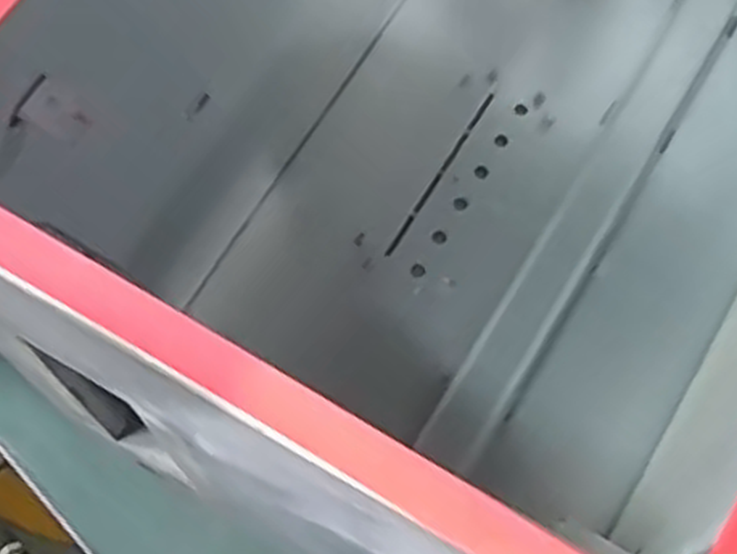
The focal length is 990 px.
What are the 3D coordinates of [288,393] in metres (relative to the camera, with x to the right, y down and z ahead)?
(-0.022, 0.032, 0.272)

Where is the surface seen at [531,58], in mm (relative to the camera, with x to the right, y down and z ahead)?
(113, -148, 708)

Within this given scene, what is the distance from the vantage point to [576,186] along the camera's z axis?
2.123 feet

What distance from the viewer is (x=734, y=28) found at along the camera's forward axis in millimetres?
706

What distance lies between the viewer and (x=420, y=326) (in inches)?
24.47

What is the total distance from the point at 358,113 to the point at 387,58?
0.162 ft

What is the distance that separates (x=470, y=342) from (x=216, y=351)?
34.1 cm

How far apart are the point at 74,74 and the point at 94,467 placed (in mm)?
228

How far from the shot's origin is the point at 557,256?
0.620 m

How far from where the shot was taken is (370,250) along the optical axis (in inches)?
25.37

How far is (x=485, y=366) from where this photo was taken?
58.8cm

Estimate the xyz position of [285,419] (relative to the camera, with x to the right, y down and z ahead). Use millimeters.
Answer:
(-23, 40, 273)

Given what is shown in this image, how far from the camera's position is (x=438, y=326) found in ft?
2.029

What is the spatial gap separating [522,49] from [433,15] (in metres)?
0.066

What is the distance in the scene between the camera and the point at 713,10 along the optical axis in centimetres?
70.5

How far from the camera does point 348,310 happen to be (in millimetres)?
641

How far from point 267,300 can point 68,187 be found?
0.157 metres

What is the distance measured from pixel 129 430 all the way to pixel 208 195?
0.149 metres
